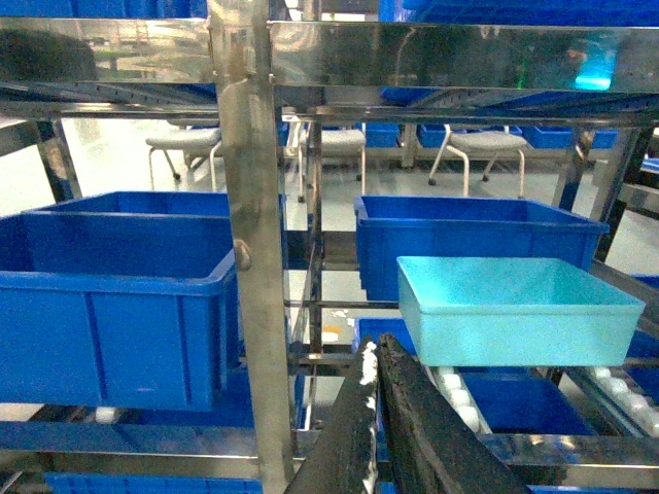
Prompt: I'd like the distance from the camera to pixel (412,291). (in millimeters)
Response: 629

Prompt: Camera distance of pixel (298,463)? (in millimeters)
Response: 442

Prompt: Who is nearer to the camera, pixel (224,261) or pixel (318,252)?
Response: pixel (224,261)

Prompt: If you measured from the camera, would pixel (444,447) or pixel (262,322) be closer?
Response: pixel (444,447)

Prompt: How far would I have to move to get from pixel (276,274) to pixel (224,261) in a straight line? (in millimeters)
Response: 192

Prompt: Is pixel (276,274) less than 200 millimetres from the camera? (yes/no)
Response: no

